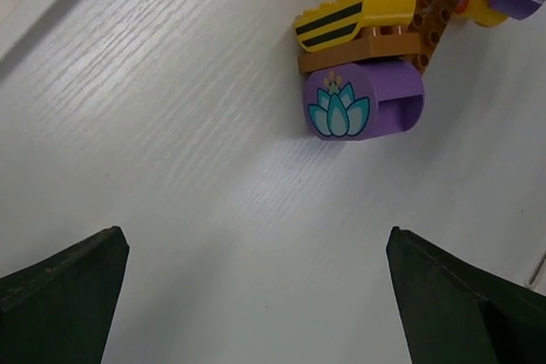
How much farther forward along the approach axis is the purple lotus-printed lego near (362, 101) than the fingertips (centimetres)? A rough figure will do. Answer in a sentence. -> The remaining forward travel before the fingers are even with the purple lotus-printed lego near (362, 101) is 9 cm.
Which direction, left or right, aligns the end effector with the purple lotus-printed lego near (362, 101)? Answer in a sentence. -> In the photo, the purple lotus-printed lego near (362, 101) is found to the right of the gripper.
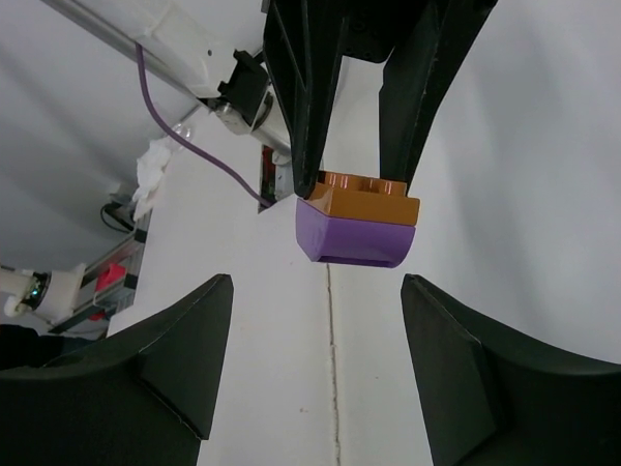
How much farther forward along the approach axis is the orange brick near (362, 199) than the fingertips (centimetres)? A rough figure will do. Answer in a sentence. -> The remaining forward travel before the fingers are even with the orange brick near (362, 199) is 1 cm.
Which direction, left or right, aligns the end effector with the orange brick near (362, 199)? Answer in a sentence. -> In the photo, the orange brick near (362, 199) is found to the right of the gripper.
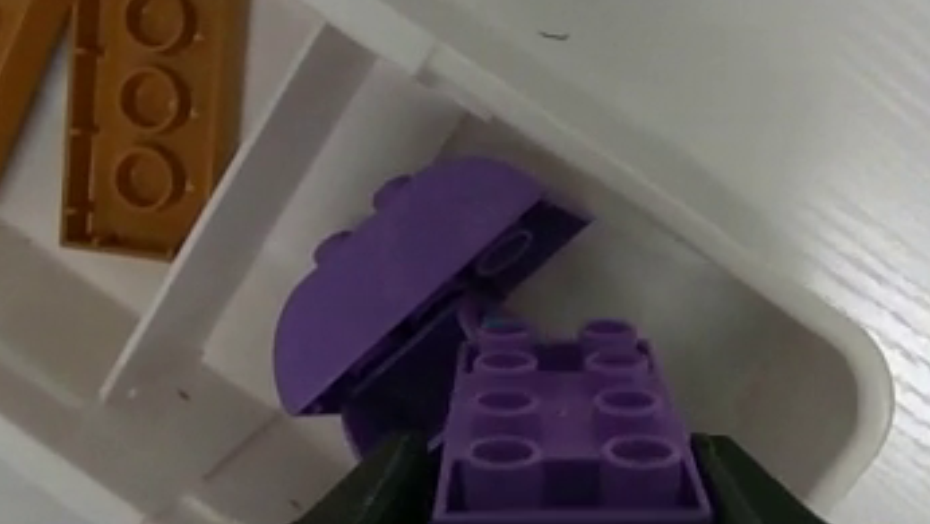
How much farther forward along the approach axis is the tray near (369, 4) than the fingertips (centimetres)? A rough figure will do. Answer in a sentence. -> The remaining forward travel before the fingers are even with the tray near (369, 4) is 6 cm.
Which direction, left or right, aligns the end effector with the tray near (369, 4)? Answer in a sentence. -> In the photo, the tray near (369, 4) is found to the left of the gripper.
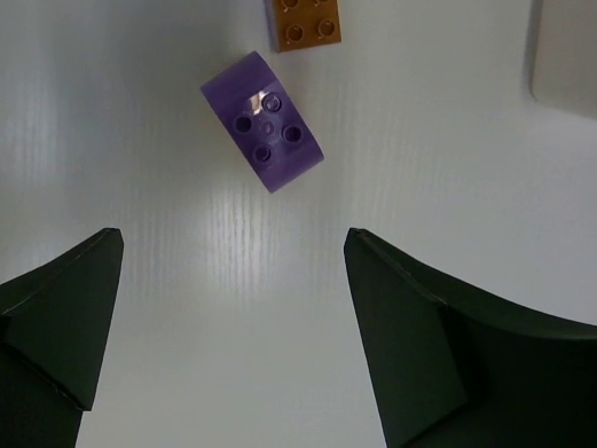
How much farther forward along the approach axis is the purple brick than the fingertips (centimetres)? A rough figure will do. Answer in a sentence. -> The remaining forward travel before the fingers are even with the purple brick is 7 cm.
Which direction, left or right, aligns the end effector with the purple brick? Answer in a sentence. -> In the photo, the purple brick is found to the right of the gripper.
